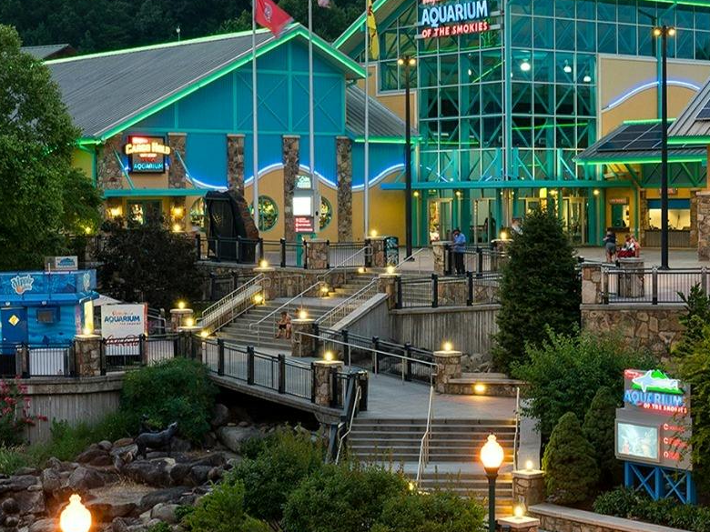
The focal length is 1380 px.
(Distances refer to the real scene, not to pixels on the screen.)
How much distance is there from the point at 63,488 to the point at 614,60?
3649 centimetres

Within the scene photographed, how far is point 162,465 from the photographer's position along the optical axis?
3134 cm

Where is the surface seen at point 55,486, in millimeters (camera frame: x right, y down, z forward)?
(-6574, 4876, 30942)

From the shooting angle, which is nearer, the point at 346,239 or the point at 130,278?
the point at 130,278

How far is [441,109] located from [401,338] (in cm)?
2237

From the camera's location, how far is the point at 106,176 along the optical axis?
53610mm

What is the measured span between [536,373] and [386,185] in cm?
3110

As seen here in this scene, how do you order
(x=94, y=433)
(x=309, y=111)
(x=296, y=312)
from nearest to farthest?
(x=94, y=433) < (x=296, y=312) < (x=309, y=111)

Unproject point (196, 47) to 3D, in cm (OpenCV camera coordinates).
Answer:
(-701, -970, 6143)

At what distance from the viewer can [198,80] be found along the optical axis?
177 feet

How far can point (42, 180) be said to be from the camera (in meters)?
41.3

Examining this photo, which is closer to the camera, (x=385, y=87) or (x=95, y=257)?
(x=95, y=257)

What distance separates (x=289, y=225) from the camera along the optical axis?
56158 mm

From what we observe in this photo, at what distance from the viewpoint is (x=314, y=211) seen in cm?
5687

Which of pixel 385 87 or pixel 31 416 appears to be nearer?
pixel 31 416

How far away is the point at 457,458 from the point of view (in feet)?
97.8

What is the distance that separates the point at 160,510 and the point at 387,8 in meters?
38.8

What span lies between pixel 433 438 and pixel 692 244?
26.3 meters

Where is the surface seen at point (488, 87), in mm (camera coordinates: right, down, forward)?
(5726, -7648, 58576)

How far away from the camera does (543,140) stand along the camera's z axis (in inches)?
2310

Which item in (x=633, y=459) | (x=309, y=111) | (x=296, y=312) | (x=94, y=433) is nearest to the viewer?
(x=633, y=459)

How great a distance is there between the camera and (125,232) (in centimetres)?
4494

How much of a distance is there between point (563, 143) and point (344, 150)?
31.2 feet
